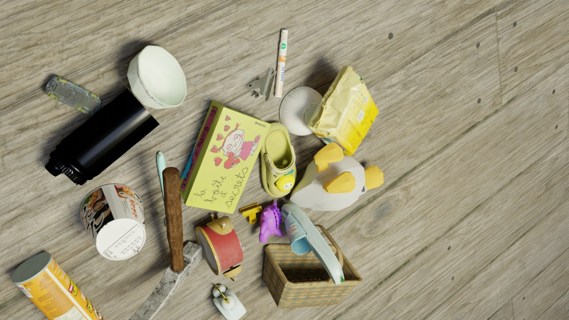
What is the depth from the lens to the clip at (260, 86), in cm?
87.7
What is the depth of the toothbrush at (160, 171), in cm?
87.3
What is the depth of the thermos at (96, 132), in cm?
74.3
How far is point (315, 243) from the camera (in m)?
0.93
